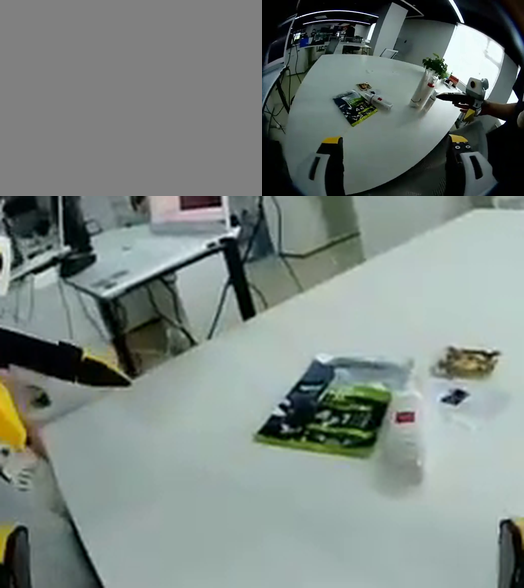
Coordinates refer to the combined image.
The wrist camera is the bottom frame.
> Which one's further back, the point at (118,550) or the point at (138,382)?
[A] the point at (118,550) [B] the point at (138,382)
B
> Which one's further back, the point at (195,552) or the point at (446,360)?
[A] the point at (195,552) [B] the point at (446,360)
B
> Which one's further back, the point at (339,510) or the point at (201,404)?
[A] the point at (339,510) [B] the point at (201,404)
B
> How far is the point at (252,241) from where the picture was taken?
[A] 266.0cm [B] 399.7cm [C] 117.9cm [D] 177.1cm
B
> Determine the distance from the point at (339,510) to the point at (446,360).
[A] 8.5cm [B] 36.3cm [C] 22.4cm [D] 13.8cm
C
